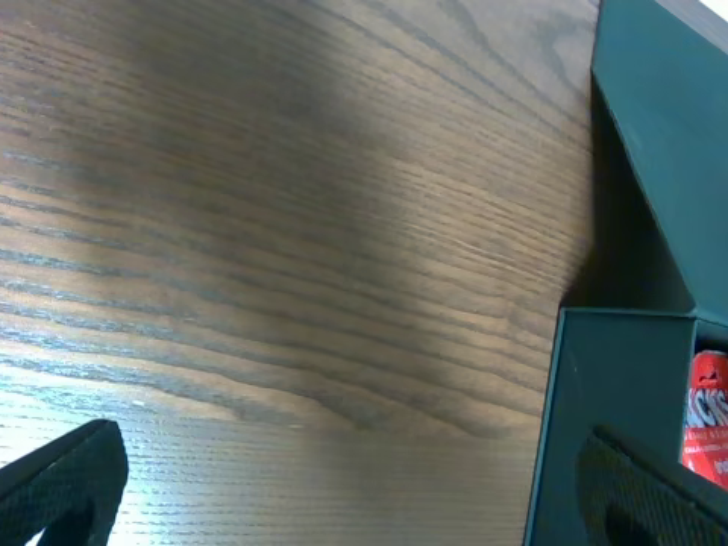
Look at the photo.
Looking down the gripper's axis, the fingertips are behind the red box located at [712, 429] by 15 cm.
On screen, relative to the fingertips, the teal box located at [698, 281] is higher.
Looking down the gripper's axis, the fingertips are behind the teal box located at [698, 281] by 15 cm.
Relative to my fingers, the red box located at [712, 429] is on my right.
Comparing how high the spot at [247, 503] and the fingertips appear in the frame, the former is lower.
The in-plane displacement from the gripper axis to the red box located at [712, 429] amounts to 22 cm to the right and 14 cm down.
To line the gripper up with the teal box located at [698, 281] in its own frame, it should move 18 cm to the right and 4 cm down.
